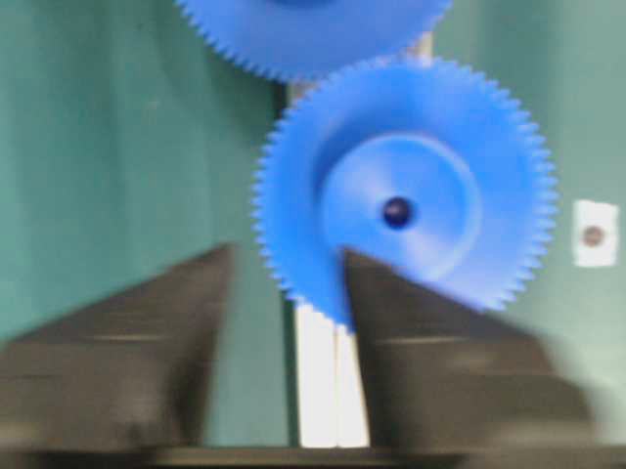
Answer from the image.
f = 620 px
Between the spot at (415, 286) and the spot at (350, 59), the one lying at greater depth is the spot at (350, 59).
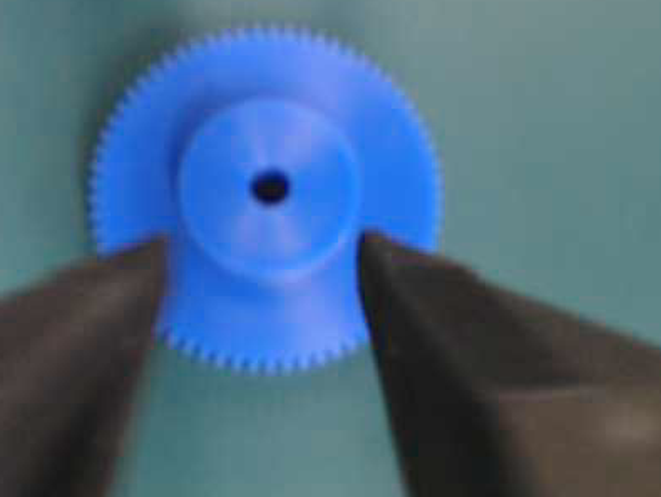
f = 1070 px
Between the spot at (255, 148) and the spot at (151, 317), the one lying at greater depth is the spot at (255, 148).
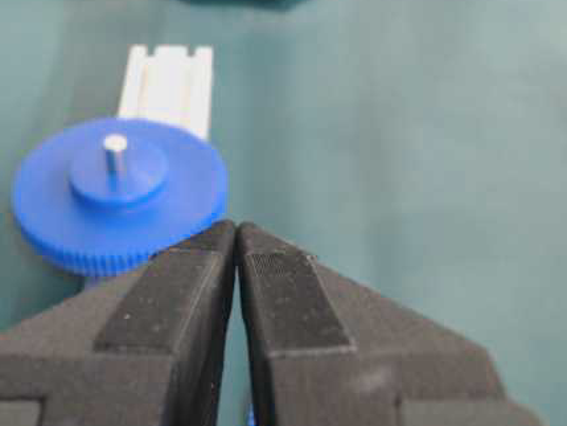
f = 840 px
Between the spot at (243, 74) and the spot at (136, 299), the one lying at greater depth is the spot at (243, 74).
